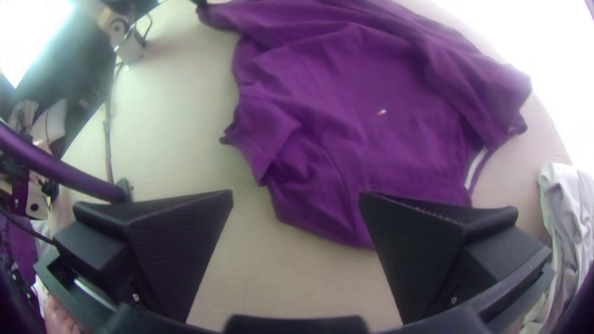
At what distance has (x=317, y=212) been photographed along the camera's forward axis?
0.568 ft

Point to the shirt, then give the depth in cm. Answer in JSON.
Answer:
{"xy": [372, 142], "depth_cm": 19.5}

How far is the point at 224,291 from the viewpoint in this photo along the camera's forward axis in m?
0.170

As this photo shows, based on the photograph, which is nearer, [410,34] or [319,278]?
[319,278]

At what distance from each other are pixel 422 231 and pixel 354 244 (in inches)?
5.11

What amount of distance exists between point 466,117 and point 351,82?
0.153 meters

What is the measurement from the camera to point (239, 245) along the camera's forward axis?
0.625 feet

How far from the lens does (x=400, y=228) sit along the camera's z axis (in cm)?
6.9

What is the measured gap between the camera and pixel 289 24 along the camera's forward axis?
0.876 ft

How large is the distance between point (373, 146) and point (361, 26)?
0.172 metres

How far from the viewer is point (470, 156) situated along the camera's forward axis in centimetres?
19.3

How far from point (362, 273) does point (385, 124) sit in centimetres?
15.5

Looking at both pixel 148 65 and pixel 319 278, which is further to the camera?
pixel 148 65

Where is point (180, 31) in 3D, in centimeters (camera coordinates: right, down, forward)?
(-25.5, -23.9, 36.6)

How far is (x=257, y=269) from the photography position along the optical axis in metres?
0.179

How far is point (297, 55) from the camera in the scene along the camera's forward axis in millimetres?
251

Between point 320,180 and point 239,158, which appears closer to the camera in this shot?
point 320,180

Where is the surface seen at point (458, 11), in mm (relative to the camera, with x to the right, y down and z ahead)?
(380, -309, 321)
